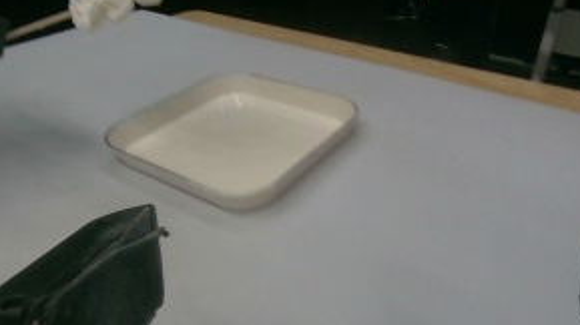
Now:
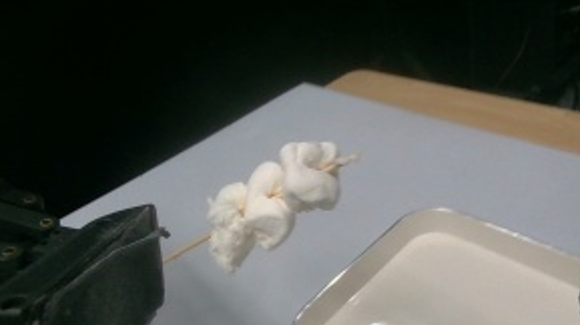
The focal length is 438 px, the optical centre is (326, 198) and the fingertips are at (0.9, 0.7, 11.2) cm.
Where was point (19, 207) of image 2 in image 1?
out of view
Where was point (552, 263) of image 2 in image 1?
[332, 107]
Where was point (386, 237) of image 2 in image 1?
[194, 90]
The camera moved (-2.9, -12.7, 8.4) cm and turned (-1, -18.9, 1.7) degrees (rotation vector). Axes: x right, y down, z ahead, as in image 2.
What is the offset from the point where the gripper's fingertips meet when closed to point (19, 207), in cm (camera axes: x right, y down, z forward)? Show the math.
In image 1: out of view, so can't triangulate
Depth ≈ 19.7 cm
Right of the camera ≈ -14.0 cm
Down from the camera ≈ 0.4 cm
Offset = (right, down, depth) - fingertips = (-14.0, 0.4, 19.7) - (0.9, 0.7, 11.2) = (-14.9, -0.3, 8.5) cm
Between the fingers? no
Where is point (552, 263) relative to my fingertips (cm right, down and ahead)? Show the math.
In image 1: (332, 107)
Lens distortion: small
Corrected for the turn = (332, 107) rotated by (1, 18.9, -1.7) degrees = (480, 91)
Shift in y = 91 - 263 = -172 px
Pixels from centre = 91 - 198 = -107 px
Depth = (focal length × move down - pixels from centre × move ahead) / shift = (438 × (-12.7) - (-107) × 8.4) / (-172) = (-5562.6 - (-898.8)) / (-172) = -4663.8 / (-172) = 27.1 cm
Right of the camera = (x - centre x) × depth / focal length = (552 - 326) × 27.1 / 438 = 14.0 cm
Down from the camera = (y - centre y) × depth / focal length = (263 - 198) × 27.1 / 438 = 4.0 cm
Offset = (right, down, depth) - fingertips = (14.0, 4.0, 27.1) - (0.9, 0.7, 11.2) = (13.1, 3.3, 15.9) cm
Between the fingers? no
